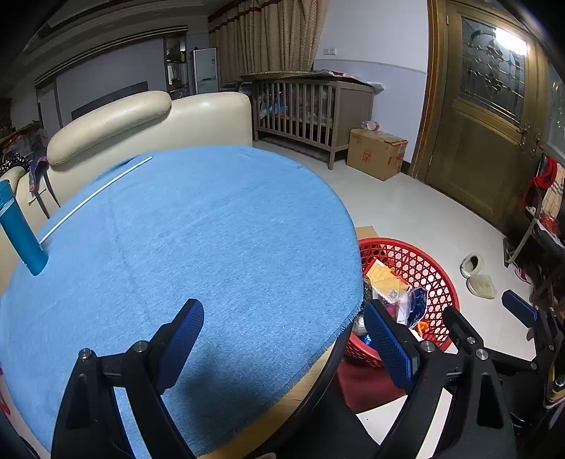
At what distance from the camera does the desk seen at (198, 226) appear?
0.329 metres
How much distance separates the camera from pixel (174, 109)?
0.636 metres
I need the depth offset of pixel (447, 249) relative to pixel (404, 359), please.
1.079 metres
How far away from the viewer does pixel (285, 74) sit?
1.647 metres
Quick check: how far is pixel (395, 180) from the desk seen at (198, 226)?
2.020 metres
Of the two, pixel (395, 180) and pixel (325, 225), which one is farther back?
pixel (395, 180)
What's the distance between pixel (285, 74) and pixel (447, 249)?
2.045 metres
